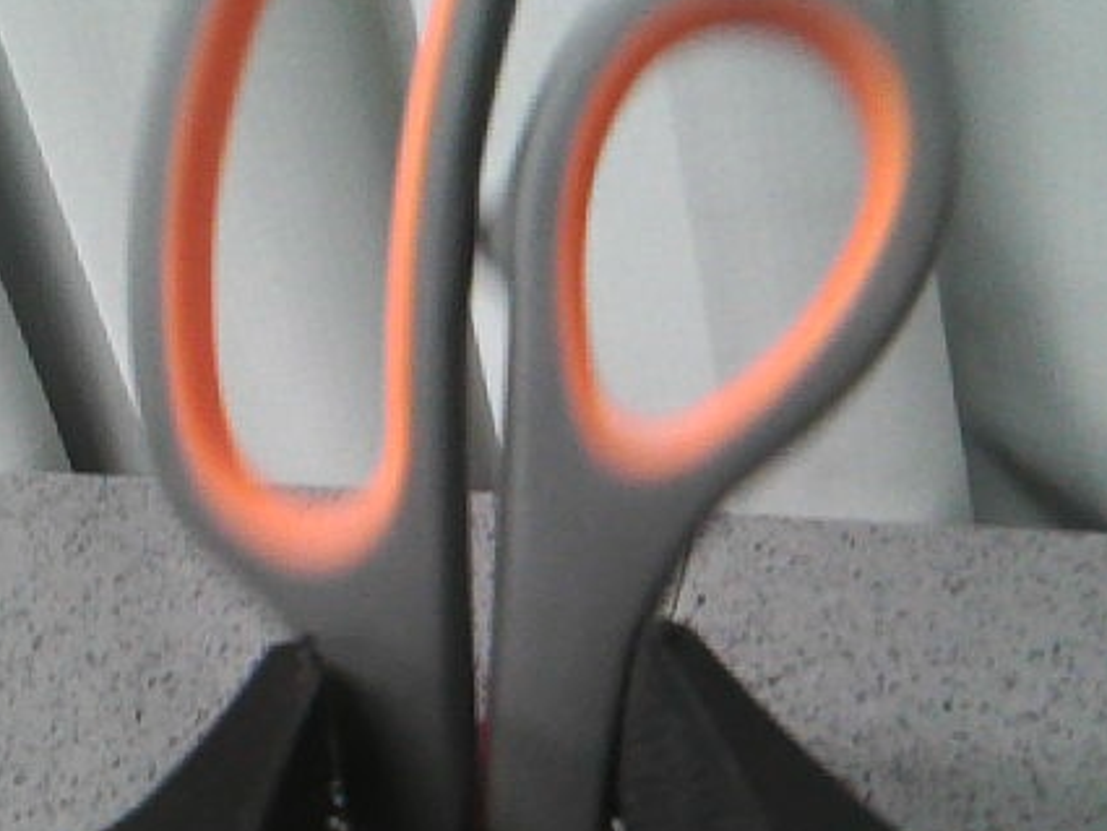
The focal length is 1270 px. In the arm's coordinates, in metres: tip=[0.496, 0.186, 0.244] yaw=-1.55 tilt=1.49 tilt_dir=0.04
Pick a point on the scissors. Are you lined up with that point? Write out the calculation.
Scissors: pixel (610, 485)
Going straight down, the gripper lands at: (491, 726)
Offset right in the image ≈ 0.015 m
Offset up in the image ≈ 0.000 m
Image right, in the arm's axes = (cos(yaw), sin(yaw)) = (cos(-1.55), sin(-1.55)) = (0.021, -1.000)
Image up, in the arm's axes = (-sin(yaw), cos(yaw)) = (1.000, 0.021)
Move = offset right × image right + offset up × image up = 0.015 × (0.021, -1.000) + 0.000 × (1.000, 0.021) = (0.000, -0.015) m
Goal = tip + move = (0.496, 0.186) + (0.000, -0.015) = (0.496, 0.171) m
Distance to move = √(0.000² + (-0.015)²) = 0.015 m
Lined up (within 0.02 m)? 0.015 < 0.02, so yes
